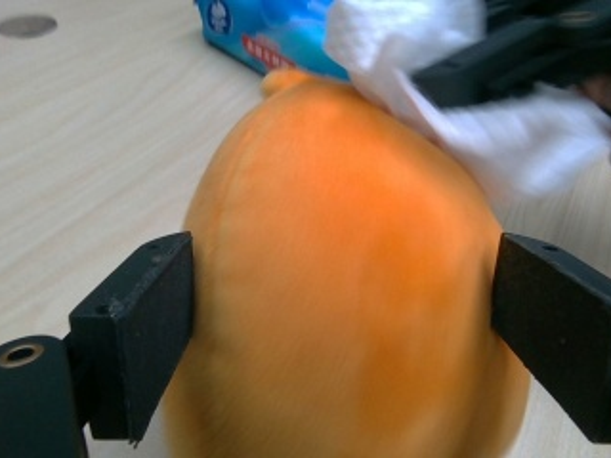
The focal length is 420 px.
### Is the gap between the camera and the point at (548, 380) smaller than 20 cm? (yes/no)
Yes

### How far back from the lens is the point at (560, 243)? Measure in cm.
Roughly 25.0 cm

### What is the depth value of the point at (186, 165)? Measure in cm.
Roughly 26.7 cm

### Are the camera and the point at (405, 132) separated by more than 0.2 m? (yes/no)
No

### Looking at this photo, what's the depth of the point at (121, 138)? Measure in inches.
Roughly 11.0 in

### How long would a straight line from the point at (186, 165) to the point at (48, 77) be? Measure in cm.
Roughly 15.4 cm

